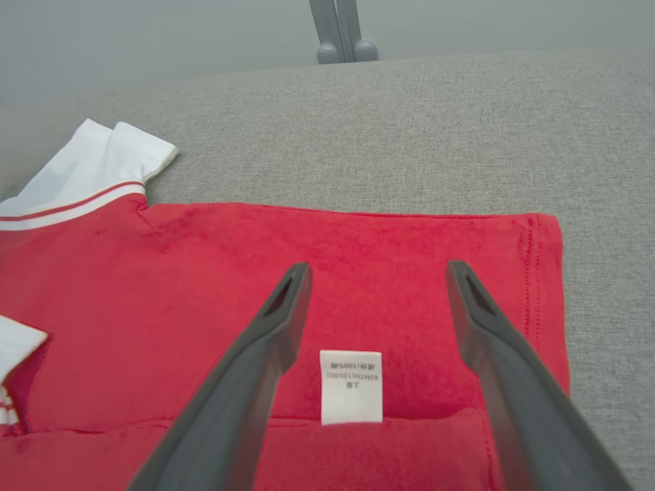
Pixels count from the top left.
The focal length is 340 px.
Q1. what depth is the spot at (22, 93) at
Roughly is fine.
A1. about 0.84 m

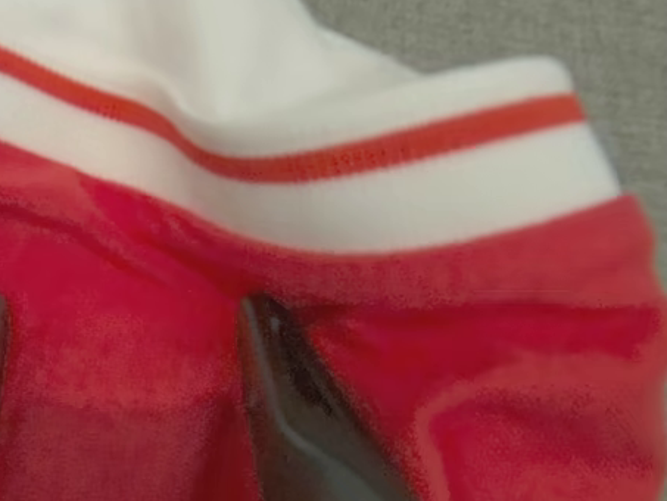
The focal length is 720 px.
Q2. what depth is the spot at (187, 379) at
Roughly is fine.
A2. about 0.10 m

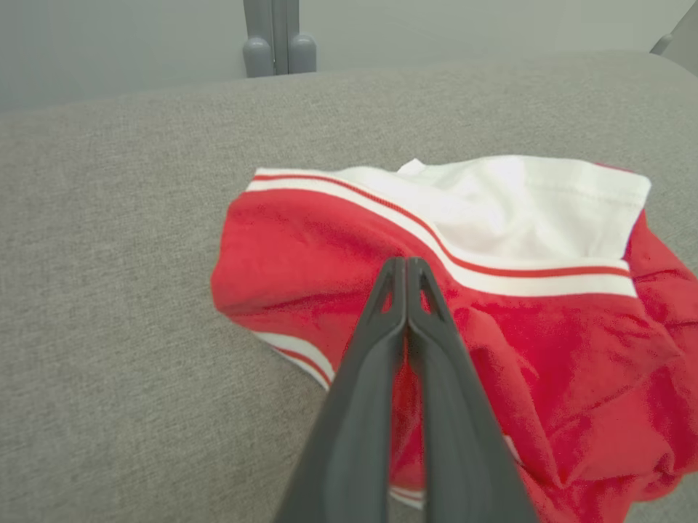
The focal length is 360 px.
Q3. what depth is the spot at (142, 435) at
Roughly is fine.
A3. about 0.15 m

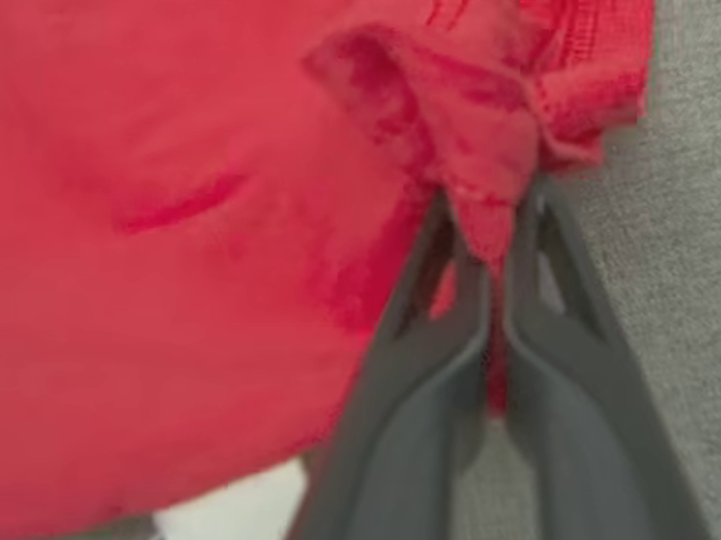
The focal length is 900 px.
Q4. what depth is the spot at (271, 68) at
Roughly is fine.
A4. about 0.20 m

